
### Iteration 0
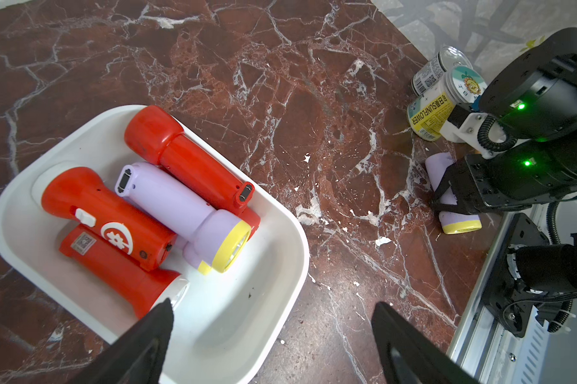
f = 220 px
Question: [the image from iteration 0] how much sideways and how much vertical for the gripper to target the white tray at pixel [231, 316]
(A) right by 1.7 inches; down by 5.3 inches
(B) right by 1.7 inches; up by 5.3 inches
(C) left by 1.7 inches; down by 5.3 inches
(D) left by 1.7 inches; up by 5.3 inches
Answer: C


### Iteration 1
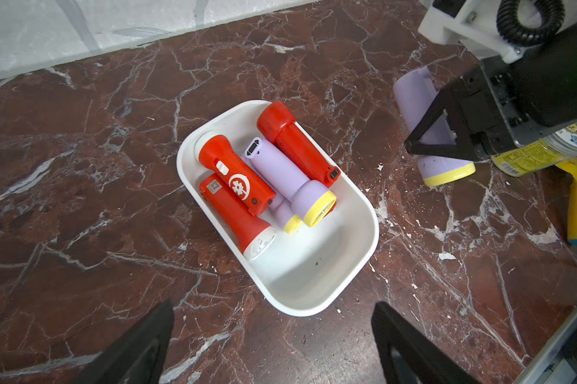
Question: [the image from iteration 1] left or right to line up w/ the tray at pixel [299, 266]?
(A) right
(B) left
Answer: A


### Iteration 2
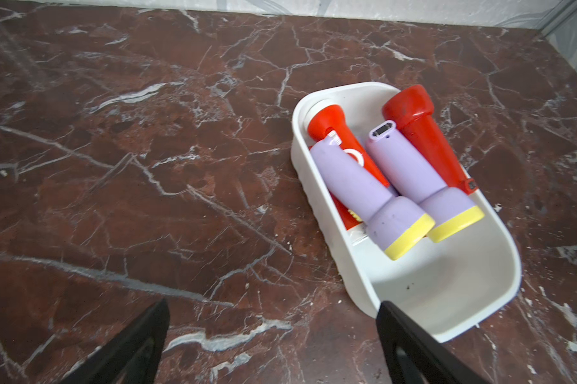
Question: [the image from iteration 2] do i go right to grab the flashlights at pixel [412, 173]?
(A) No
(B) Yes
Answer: B

